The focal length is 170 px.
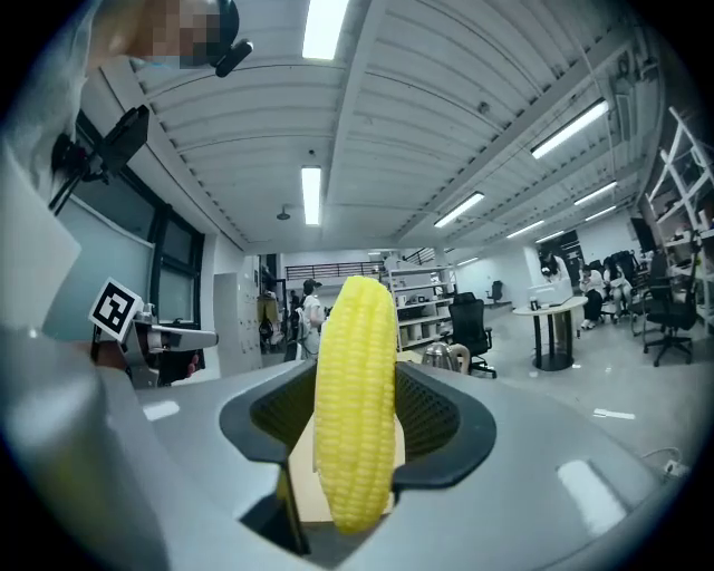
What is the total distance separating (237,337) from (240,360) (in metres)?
0.349

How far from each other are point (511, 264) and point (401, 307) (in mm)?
3471

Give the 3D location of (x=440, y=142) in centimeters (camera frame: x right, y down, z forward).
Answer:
(99.4, -160.1, 154.4)

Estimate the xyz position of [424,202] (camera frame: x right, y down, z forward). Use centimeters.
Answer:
(126.8, -139.0, 284.0)

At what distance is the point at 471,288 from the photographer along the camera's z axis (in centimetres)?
483.5

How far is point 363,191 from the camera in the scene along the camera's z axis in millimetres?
2421

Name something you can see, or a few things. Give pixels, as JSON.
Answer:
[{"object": "corn cob", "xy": [355, 414]}]

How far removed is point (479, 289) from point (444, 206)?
3363 mm

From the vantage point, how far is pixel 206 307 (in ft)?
6.700

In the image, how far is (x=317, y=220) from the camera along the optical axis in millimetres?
2434

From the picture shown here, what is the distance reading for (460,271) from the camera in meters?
5.190

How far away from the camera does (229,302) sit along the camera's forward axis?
7.060 ft

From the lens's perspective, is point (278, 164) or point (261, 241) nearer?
point (278, 164)

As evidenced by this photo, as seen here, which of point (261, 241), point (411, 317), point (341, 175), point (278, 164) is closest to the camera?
point (278, 164)

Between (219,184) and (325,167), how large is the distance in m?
1.439

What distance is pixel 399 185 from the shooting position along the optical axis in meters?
2.357

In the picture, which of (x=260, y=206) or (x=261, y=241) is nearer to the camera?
(x=260, y=206)

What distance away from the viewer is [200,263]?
2.128m
